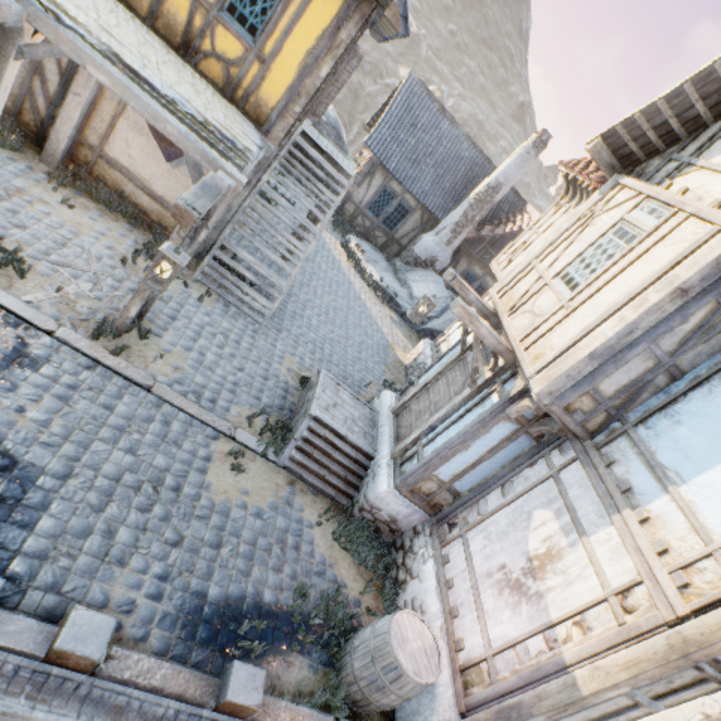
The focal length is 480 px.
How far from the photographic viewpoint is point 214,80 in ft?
30.1

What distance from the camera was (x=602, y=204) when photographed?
8452 millimetres

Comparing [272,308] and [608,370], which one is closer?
[608,370]

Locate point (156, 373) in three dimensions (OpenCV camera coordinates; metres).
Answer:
(-3.21, 0.24, 7.71)

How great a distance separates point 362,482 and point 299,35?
7875mm

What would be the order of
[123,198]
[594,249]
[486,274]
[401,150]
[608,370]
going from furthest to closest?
1. [486,274]
2. [401,150]
3. [123,198]
4. [594,249]
5. [608,370]

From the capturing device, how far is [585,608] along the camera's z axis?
17.2ft

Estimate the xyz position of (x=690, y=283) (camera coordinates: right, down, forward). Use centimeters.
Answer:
(393, -89, 565)

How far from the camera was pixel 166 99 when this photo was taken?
23.5ft

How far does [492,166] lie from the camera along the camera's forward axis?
22373 millimetres

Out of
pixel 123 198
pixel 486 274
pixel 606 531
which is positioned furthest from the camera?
pixel 486 274

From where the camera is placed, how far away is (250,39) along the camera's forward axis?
29.1 ft

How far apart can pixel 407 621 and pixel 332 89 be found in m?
13.6

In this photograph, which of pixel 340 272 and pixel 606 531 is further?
pixel 340 272

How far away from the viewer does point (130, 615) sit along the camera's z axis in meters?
4.95

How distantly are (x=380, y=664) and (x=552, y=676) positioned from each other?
202 centimetres

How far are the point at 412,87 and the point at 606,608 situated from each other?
20825 millimetres

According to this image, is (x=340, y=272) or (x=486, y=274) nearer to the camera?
(x=340, y=272)

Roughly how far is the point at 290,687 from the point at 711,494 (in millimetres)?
5368

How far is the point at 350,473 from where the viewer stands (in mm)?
8740

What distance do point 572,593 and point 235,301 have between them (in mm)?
8506

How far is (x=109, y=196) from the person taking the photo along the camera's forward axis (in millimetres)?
10002

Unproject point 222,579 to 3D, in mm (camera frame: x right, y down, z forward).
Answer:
(-1756, 2809, 5931)
